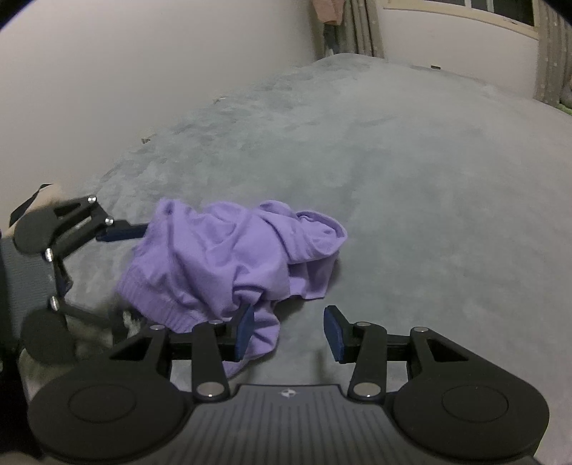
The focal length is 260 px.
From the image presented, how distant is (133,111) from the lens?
107.4cm

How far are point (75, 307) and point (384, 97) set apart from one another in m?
0.756

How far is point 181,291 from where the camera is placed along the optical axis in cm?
19.0

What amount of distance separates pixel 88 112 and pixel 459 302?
143.6cm

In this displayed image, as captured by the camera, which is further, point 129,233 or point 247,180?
point 247,180

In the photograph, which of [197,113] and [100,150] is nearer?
[197,113]

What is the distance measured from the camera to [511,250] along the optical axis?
0.709 feet

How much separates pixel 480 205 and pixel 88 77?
1.456 meters

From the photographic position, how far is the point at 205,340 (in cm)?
8.5

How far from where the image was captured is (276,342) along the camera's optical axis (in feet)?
0.633

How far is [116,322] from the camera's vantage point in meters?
0.174

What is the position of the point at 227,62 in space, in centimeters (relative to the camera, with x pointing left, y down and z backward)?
(39.6, -120.0, -141.5)

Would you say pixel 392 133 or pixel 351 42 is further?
pixel 351 42

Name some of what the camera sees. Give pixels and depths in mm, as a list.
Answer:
- grey bed cover (411, 179): 320 mm

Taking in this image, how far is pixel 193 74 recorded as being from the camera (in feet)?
4.147

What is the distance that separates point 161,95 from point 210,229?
1.397m

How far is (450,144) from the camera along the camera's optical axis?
38.1 cm

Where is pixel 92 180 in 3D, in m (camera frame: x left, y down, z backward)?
(0.498, -0.166, -0.531)
